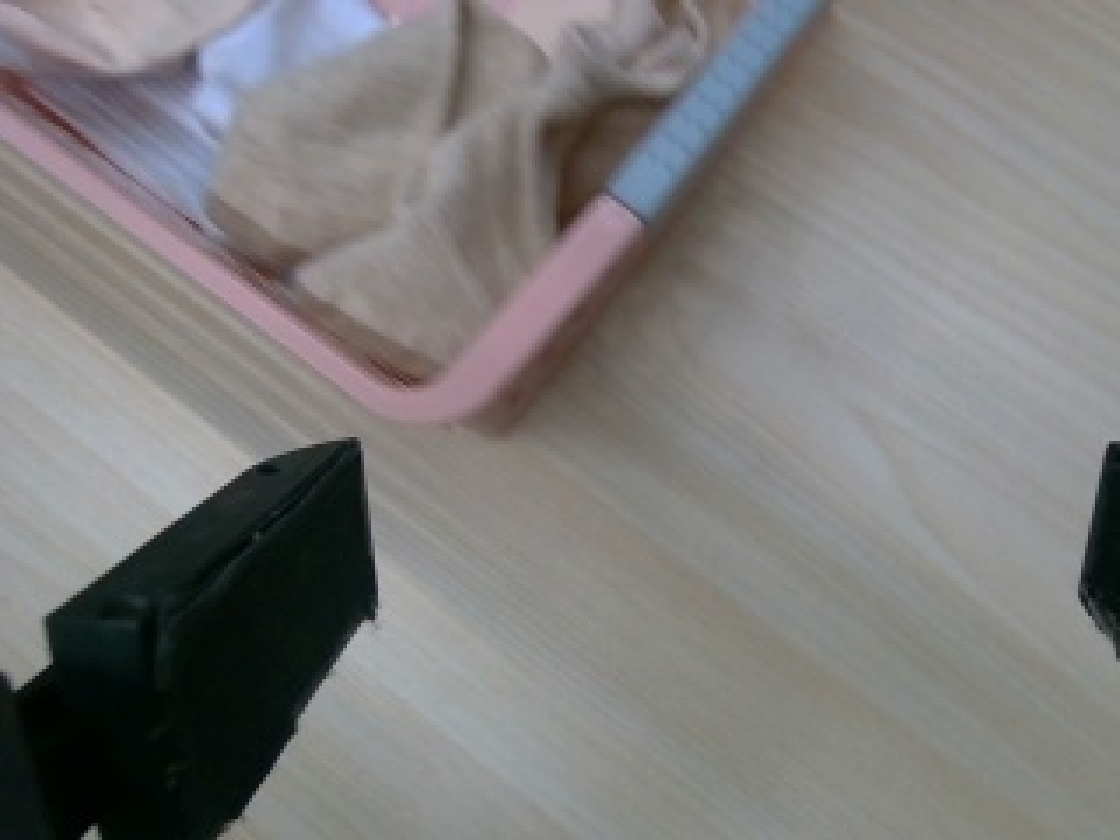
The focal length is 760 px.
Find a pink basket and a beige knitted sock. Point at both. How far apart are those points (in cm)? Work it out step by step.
Pink basket: at (477, 393), depth ≈ 15.2 cm
Beige knitted sock: at (337, 131), depth ≈ 19.9 cm
Offset in the image plane ≈ 8.5 cm
Depth offset = 19.9 - 15.2 = 4.7 cm
Distance = √(offset in the image plane² + depth offset²) = √(8.5² + 4.7²) = 9.7 cm
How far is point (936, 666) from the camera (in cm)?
22.1
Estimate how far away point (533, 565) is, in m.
0.227
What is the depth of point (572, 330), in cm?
22.1
